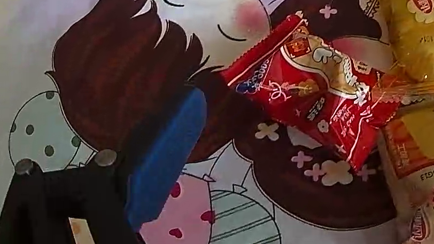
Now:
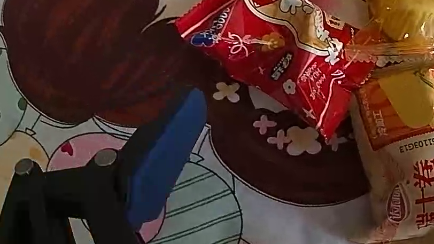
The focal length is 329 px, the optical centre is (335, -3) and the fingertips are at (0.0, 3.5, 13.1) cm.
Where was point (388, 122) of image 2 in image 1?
[411, 153]
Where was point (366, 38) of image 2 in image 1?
[391, 81]
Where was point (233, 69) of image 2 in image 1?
[274, 112]
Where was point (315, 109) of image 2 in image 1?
[346, 144]
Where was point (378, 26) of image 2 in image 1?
[401, 69]
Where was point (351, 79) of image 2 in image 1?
[378, 118]
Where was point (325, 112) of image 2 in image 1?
[354, 147]
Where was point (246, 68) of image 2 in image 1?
[284, 111]
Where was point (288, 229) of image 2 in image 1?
out of view
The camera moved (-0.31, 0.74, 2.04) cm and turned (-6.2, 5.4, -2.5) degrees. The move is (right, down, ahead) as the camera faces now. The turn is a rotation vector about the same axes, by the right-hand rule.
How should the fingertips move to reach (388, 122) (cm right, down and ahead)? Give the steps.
Same point in image 1: (411, 153)
Lens distortion: too large to triangulate
Depth ≈ 13.0 cm
Right of the camera ≈ 2.2 cm
Down from the camera ≈ 5.3 cm
From the fingertips = (right, down, depth) − fingertips = (2.2, 5.3, 13.0) − (0.0, 3.5, 13.1) = (2.2, 1.8, -0.1) cm
Is that point where the fingertips would close? maybe
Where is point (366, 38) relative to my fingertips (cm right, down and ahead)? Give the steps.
Same point in image 1: (391, 81)
Lens distortion: too large to triangulate
Depth ≈ 15.0 cm
Right of the camera = (x − centre x) × depth / focal length = (366 − 335) × 15.0 / 329 = 1.4 cm
Down from the camera = (y − centre y) × depth / focal length = (38 − (-3)) × 15.0 / 329 = 1.9 cm
From the fingertips = (right, down, depth) − fingertips = (1.4, 1.9, 15.0) − (0.0, 3.5, 13.1) = (1.4, -1.6, 1.9) cm
Is that point where the fingertips would close? no
